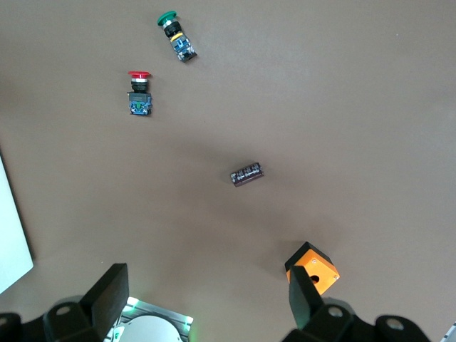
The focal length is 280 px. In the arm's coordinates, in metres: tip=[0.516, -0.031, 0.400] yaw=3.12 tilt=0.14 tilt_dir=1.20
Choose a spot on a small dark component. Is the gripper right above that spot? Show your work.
Small dark component: at (251, 172)
Going straight down, the gripper lands at: (231, 152)
Offset right in the picture: about 0.039 m
Offset up in the picture: about -0.035 m
Picture right, in the arm's axes = (cos(yaw), sin(yaw)) = (cos(3.12), sin(3.12)) = (-1.000, 0.022)
Picture up, in the arm's axes = (-sin(yaw), cos(yaw)) = (-0.022, -1.000)
Move = offset right * picture right + offset up * picture up = 0.039 * (-1.000, 0.022) + (-0.035) * (-0.022, -1.000) = (-0.038, 0.036) m
New position = tip + move = (0.516, -0.031) + (-0.038, 0.036) = (0.478, 0.005) m
Distance to move = sqrt((-0.038)^2 + 0.036^2) = 0.052 m
Lined up (within 0.02 m)? 0.052 >= 0.02, so no
